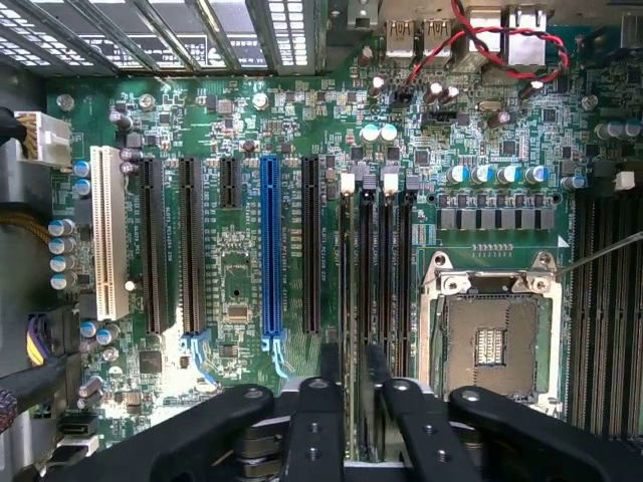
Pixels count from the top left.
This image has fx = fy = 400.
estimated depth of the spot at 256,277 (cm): 21
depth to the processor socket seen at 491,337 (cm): 21
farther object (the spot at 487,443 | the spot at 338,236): spot at 338,236
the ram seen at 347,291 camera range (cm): 21
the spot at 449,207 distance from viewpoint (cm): 21
